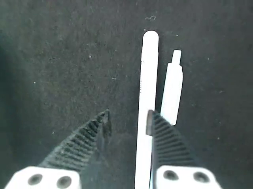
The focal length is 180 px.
Seen from the camera, the shorter pen seen at column 172, row 88 lies at a depth of 14 cm.
From where the picture was taken, point column 151, row 14 is about 14 cm away.
The long pen seen at column 146, row 95 has a depth from the camera of 14 cm.
Seen from the camera, of point column 162, row 121 and point column 76, row 67 the further one is point column 76, row 67.
Point column 25, row 95 is at a depth of 15 cm.
distance from the long pen seen at column 146, row 95 to point column 58, row 97 is roughly 7 cm
The distance from point column 13, row 76 to the shorter pen seen at column 172, row 88 is 13 cm.
